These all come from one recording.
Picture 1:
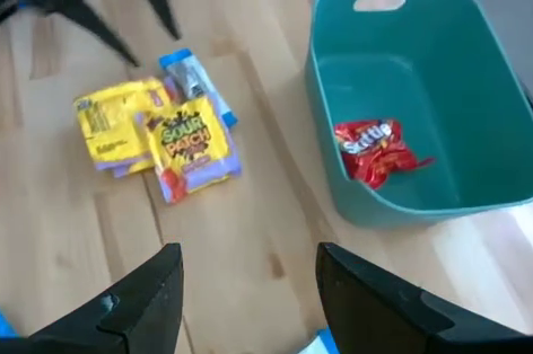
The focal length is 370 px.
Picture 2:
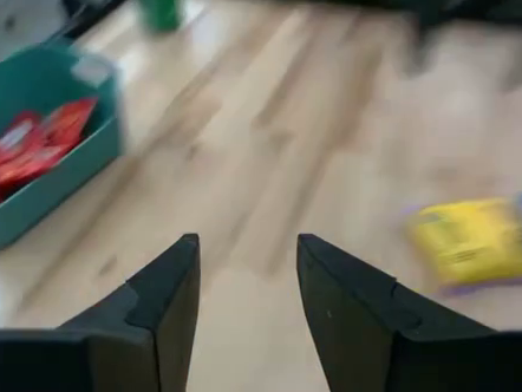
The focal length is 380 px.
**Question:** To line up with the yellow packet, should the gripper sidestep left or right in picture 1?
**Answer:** left

